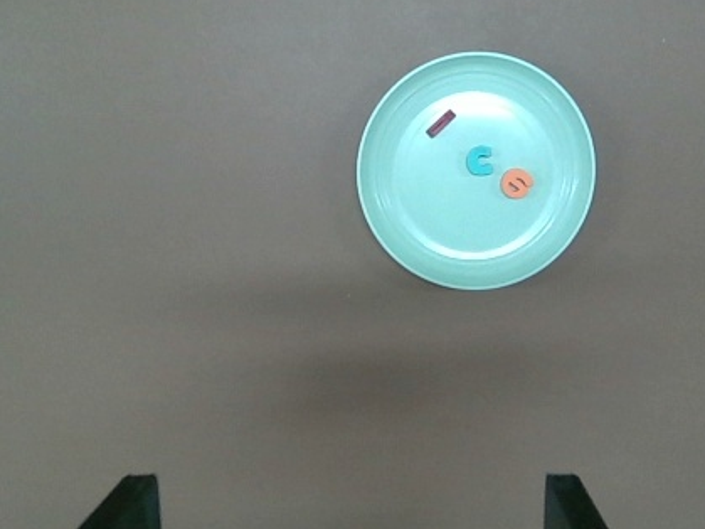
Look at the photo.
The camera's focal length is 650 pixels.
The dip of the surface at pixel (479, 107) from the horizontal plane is 3 degrees.
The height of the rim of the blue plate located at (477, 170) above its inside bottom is 1.9 cm.
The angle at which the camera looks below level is 78 degrees.
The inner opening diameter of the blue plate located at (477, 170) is 18.4 cm.
